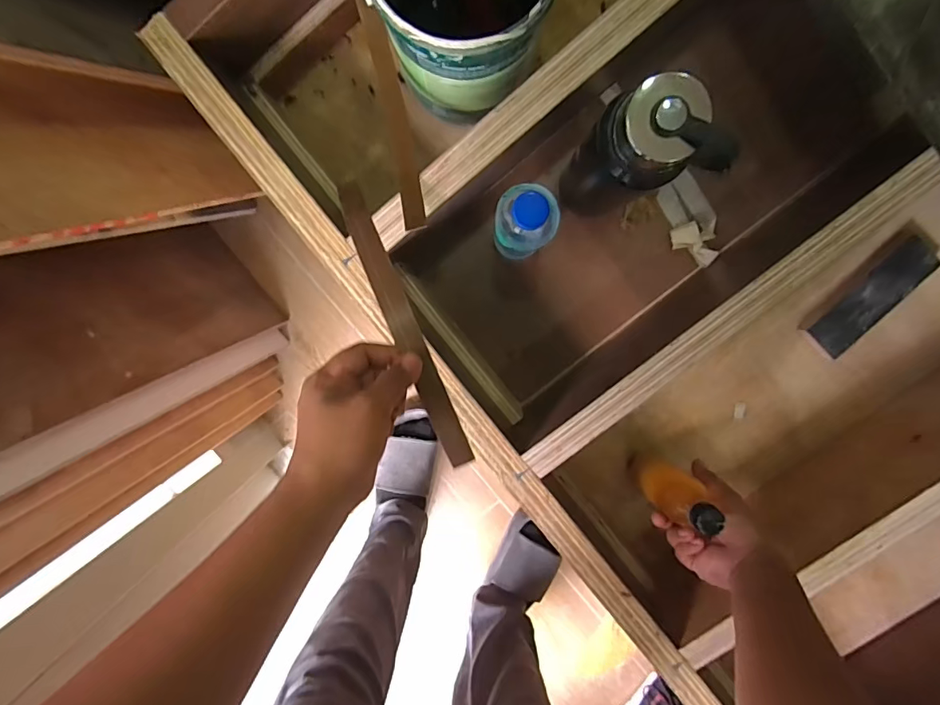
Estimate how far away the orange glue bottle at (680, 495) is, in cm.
53.5
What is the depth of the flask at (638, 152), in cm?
47.2
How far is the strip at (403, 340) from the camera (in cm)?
38.9
